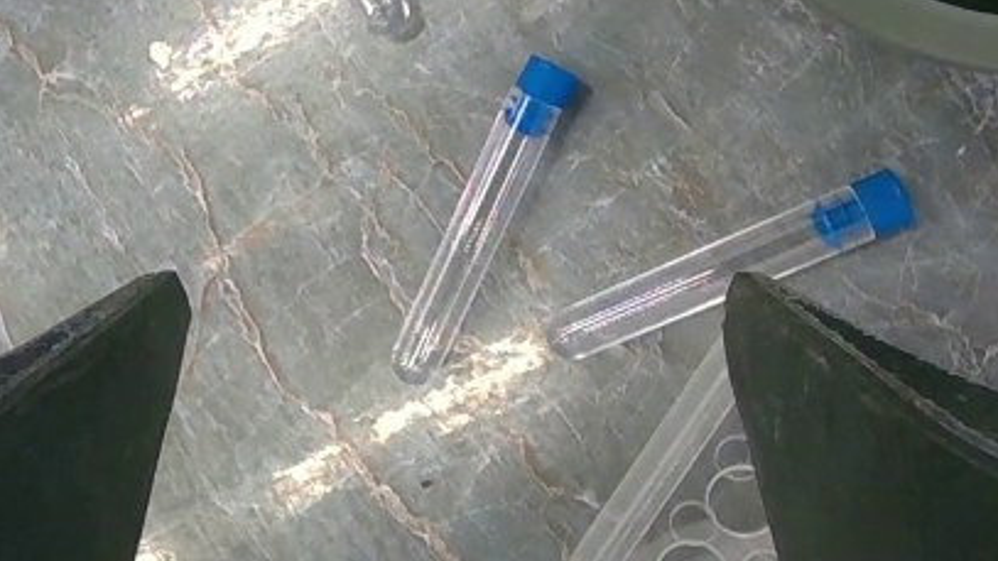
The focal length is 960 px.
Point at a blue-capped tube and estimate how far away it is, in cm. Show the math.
Position in the image: (864, 211)
Opposite edges: (547, 339), (908, 193)
Apparent span = sqrt((908 - 547)**2 + (339 - 193)**2) = 389 px
Physical span ~ 8.7 cm
Distance = focal length * physical span / apparent span = 960 * 8.7 / 389 = 21.5 cm
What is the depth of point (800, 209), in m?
0.22
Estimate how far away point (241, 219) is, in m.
0.25
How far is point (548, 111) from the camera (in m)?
0.22
